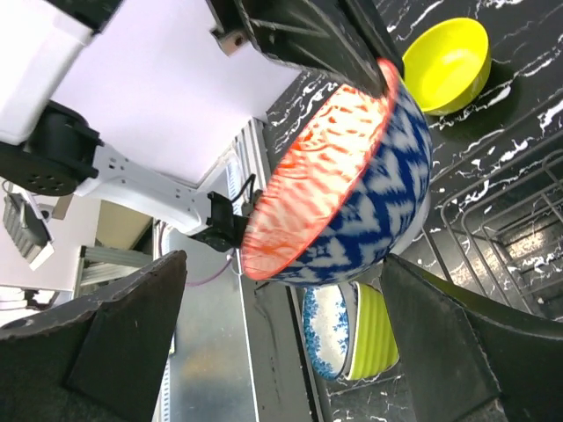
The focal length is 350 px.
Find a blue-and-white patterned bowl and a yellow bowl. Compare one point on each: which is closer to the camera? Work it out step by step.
Blue-and-white patterned bowl: at (318, 192), depth ≈ 20.0 cm
Yellow bowl: at (446, 61), depth ≈ 43.5 cm
Comparison: 20.0 < 43.5
Closer to the camera: blue-and-white patterned bowl
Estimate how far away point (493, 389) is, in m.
0.069
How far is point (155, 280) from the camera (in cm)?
11.4
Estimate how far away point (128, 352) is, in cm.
9.4
